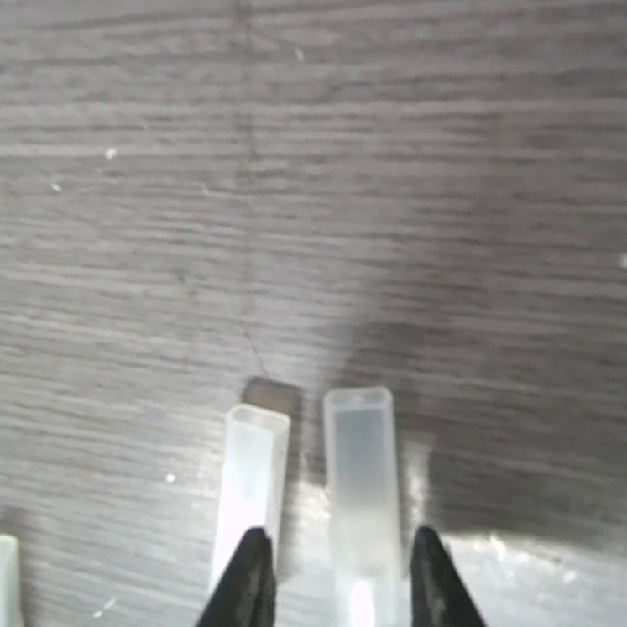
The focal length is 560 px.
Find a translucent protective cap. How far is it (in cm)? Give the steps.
Pixel: (358, 410)
Endpoints: (330, 520), (399, 516)
Size in the image = √((399 - 330)² + (520 - 516)²) = 69 px
True size ≈ 1.3 cm
Distance from the camera = focal length × true size / size in the image = 560 × 1.3 / 69 = 10.6 cm
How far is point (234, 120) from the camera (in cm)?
9.6
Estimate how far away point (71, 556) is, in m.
0.132
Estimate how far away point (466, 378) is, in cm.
9.5
